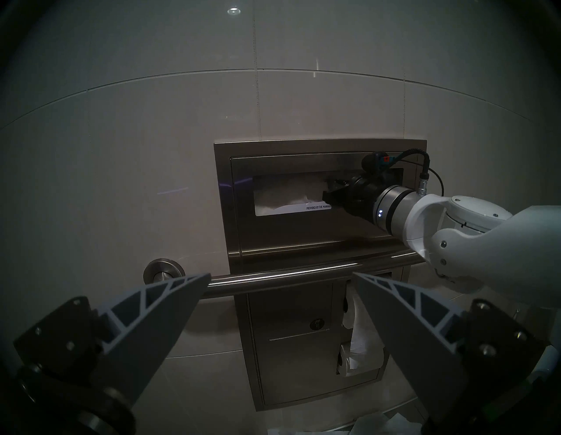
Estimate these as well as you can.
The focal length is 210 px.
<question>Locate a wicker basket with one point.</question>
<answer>Can't see any wicker basket.</answer>
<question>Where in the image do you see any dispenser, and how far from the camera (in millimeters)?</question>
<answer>303,237, 438 millimeters</answer>
